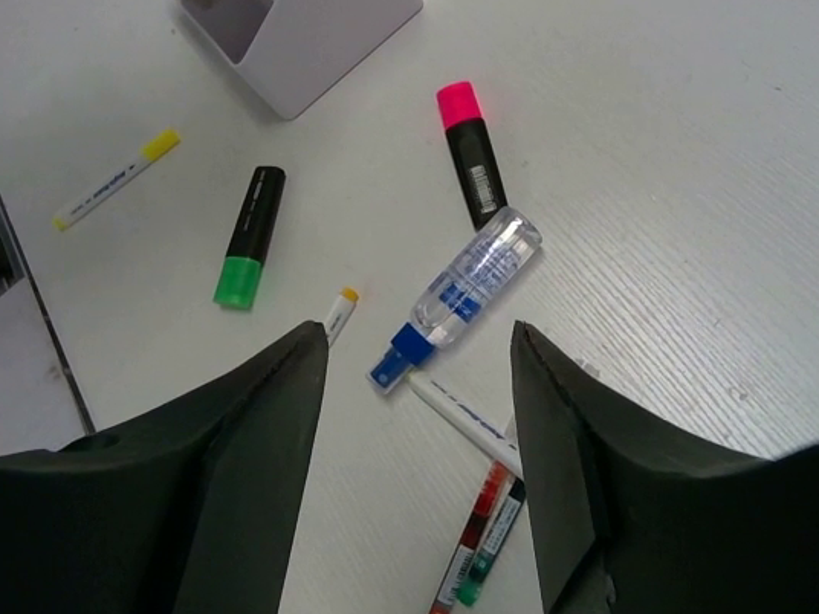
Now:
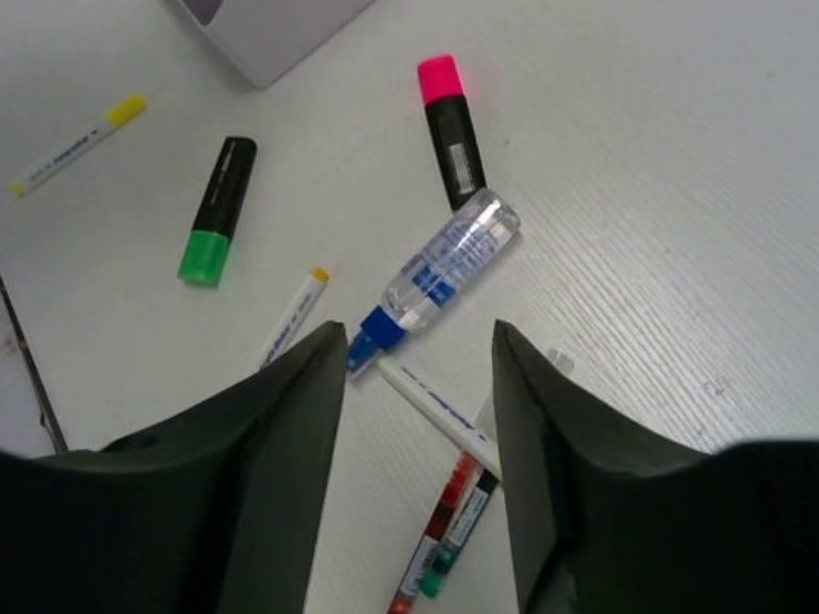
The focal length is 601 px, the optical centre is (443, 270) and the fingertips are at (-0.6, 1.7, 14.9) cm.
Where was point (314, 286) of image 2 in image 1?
[344, 306]
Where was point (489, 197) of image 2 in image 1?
[511, 215]
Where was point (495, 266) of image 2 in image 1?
[519, 281]
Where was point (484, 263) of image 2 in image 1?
[508, 278]
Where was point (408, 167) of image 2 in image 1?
[431, 189]
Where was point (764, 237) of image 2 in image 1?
[781, 245]
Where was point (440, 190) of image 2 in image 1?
[463, 210]
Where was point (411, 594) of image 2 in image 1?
[448, 603]
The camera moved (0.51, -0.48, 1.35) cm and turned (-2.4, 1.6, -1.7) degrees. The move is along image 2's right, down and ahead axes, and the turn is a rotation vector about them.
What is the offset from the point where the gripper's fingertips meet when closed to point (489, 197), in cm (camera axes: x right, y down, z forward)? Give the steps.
In image 1: (511, 215)
Lens distortion: small
Without the rotation = (511, 215) rotated by (2.4, -1.6, 1.7) degrees = (496, 191)
Shift in x = 496 - 489 = 7 px, too small to triangulate
Depth by eye: about 33.7 cm
Right of the camera = (x - centre x) * depth / focal length = (489 - 443) * 33.7 / 601 = 2.6 cm
Down from the camera = (y - centre y) * depth / focal length = (197 - 270) * 33.7 / 601 = -4.1 cm
Offset = (right, down, depth) - fingertips = (2.6, -4.1, 33.7) - (-0.6, 1.7, 14.9) = (3.2, -5.8, 18.8) cm
Would closing now pinch that exact spot? no
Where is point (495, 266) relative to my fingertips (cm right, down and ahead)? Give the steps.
In image 1: (519, 281)
Lens distortion: small
Without the rotation = (519, 281) rotated by (2.4, -1.6, 1.7) degrees = (502, 258)
Shift in y = 258 - 266 = -8 px, too small to triangulate
Depth by eye: about 35.3 cm
Right of the camera = (x - centre x) * depth / focal length = (495 - 443) * 35.3 / 601 = 3.1 cm
Down from the camera = (y - centre y) * depth / focal length = (266 - 270) * 35.3 / 601 = -0.2 cm
Offset = (right, down, depth) - fingertips = (3.1, -0.2, 35.3) - (-0.6, 1.7, 14.9) = (3.7, -1.9, 20.4) cm
Would closing now pinch that exact spot? no
